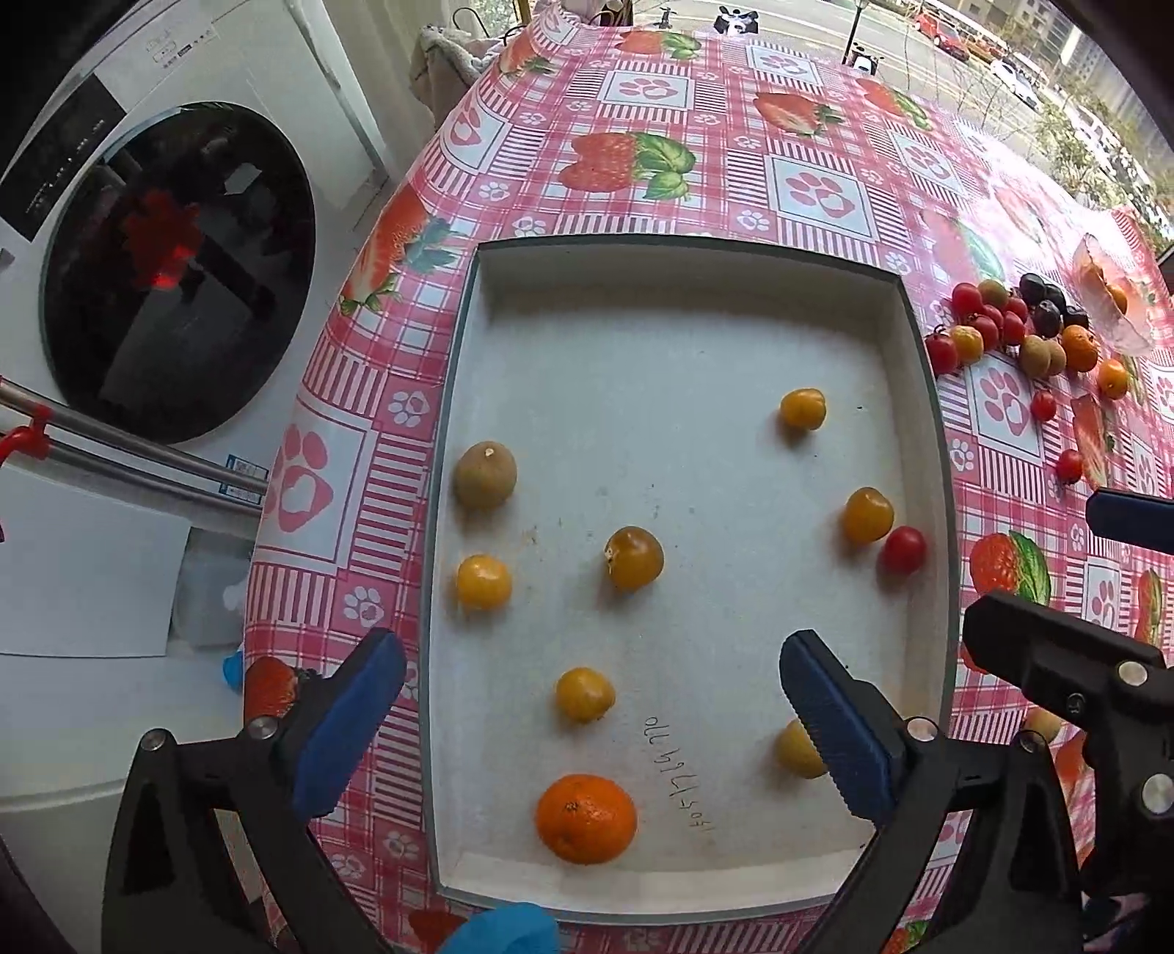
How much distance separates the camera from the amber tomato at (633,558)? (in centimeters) around 16.6cm
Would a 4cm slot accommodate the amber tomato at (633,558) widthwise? yes
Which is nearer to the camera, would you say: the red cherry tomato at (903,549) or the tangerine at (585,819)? the tangerine
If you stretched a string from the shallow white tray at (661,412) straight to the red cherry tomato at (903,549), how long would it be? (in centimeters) around 12.5cm
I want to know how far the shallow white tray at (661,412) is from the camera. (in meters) around 0.196m
